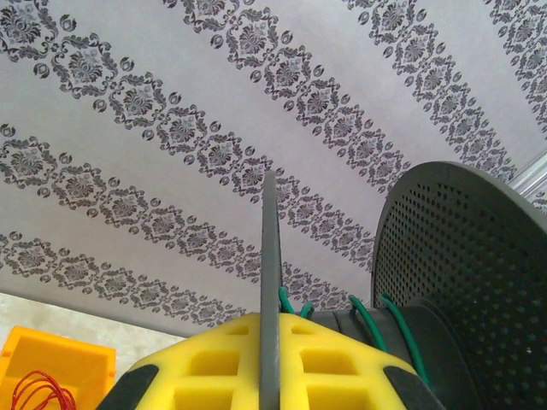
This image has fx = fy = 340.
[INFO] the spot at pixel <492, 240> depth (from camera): 0.106 m.
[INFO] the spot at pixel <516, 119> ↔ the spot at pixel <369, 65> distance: 0.322 m.
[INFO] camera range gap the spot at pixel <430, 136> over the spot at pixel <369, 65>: 0.099 m.
